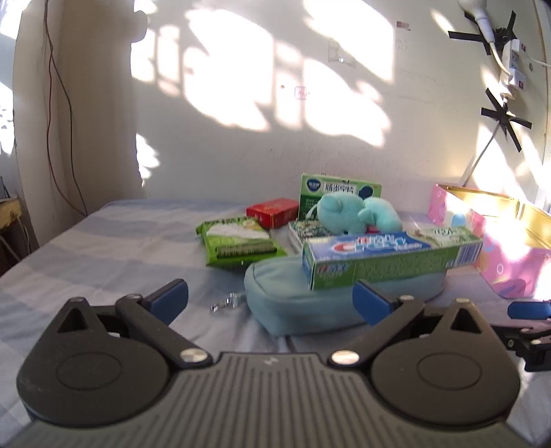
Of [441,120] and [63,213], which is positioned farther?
[63,213]

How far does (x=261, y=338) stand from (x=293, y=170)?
0.348m

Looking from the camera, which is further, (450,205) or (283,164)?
(283,164)

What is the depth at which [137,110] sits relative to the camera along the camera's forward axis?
0.439 m

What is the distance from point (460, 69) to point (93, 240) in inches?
30.46

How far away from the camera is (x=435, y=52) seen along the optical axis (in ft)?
1.171

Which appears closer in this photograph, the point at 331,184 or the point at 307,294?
the point at 307,294

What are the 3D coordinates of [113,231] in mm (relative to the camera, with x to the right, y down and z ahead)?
(-255, 17, 367)

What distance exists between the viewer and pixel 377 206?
29.9cm

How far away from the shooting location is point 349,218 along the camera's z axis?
298mm

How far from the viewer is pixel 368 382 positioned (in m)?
0.050

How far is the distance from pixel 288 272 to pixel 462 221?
31.1 cm

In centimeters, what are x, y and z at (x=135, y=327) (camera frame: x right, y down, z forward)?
(-4.4, 3.5, 7.1)

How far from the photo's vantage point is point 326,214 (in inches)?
12.15

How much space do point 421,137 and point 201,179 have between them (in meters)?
0.455

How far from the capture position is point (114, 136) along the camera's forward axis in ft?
1.513

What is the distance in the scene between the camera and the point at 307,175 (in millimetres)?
381

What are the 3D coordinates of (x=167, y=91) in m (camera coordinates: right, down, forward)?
(-0.197, -0.250, 0.425)

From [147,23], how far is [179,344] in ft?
1.857

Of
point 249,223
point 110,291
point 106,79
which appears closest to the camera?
point 110,291

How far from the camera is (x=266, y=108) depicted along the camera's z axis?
1.432ft

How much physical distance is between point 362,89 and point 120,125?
0.492 m

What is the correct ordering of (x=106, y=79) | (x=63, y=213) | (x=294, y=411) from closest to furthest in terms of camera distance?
(x=294, y=411) < (x=106, y=79) < (x=63, y=213)
